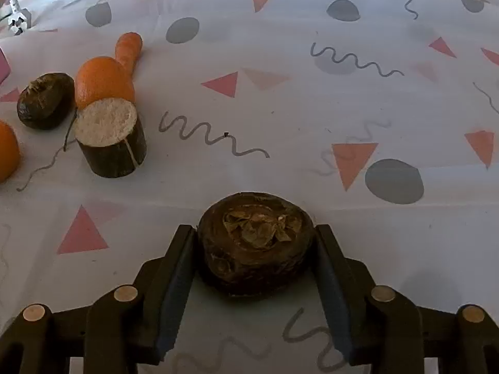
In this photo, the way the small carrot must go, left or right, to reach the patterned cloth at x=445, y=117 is right.
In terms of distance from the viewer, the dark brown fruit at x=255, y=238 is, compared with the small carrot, closer.
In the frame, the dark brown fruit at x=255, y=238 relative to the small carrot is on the right.
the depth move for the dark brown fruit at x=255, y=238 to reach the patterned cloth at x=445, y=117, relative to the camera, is farther
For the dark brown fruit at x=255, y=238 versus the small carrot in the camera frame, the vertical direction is down.
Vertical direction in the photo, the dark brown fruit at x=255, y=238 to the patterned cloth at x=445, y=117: up.
